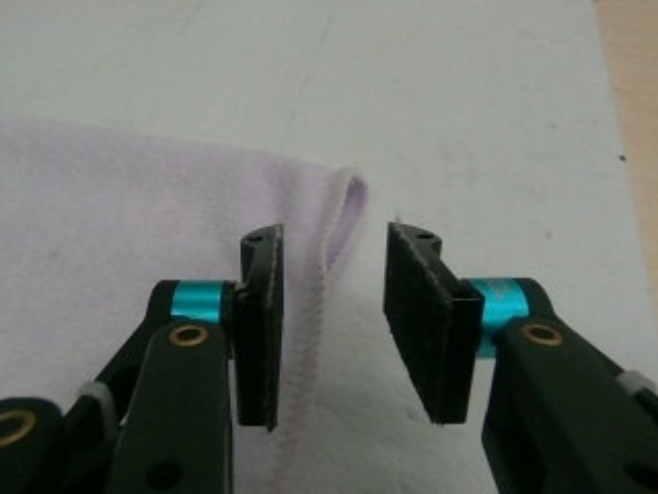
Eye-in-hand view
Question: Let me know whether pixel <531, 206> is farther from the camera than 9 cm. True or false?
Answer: True.

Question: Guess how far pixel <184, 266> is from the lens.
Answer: Around 13.5 cm.

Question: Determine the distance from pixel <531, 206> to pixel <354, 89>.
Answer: Around 8.6 cm.

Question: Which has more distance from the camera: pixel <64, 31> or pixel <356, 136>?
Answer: Pixel <64, 31>.

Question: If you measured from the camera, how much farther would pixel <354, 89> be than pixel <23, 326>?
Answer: Around 6.6 cm.

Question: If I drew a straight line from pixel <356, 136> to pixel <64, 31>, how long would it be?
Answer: Around 17.0 cm.

